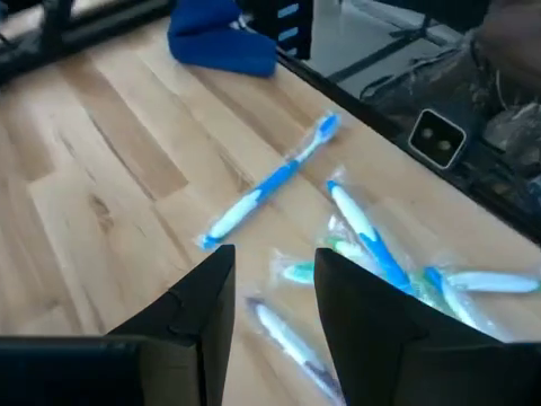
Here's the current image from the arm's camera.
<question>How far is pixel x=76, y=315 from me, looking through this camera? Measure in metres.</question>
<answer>approximately 0.266 m</answer>
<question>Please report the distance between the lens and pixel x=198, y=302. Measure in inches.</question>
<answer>approximately 2.8 in</answer>
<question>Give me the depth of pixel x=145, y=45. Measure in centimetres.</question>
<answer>approximately 49.1 cm</answer>
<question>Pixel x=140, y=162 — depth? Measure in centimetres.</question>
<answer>approximately 35.8 cm</answer>
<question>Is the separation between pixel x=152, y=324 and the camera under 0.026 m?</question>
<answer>no</answer>
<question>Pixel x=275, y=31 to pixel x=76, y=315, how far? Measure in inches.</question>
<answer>approximately 22.9 in</answer>
